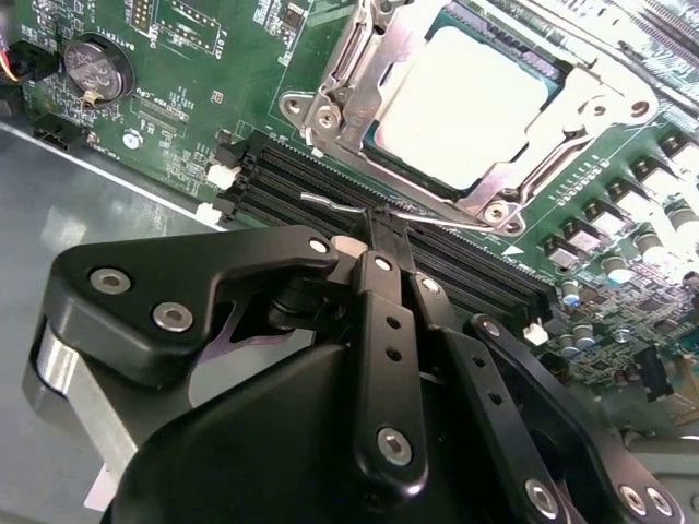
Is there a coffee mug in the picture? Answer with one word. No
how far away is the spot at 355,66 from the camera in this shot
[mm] 131 mm
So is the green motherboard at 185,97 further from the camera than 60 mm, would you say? Yes
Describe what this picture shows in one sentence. A black robotic gripper reaches over a green computer circuit board with a processor socket, black memory slots and a round coin-cell battery.
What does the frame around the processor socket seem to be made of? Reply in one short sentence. It seems to be made of silver-coloured metal.
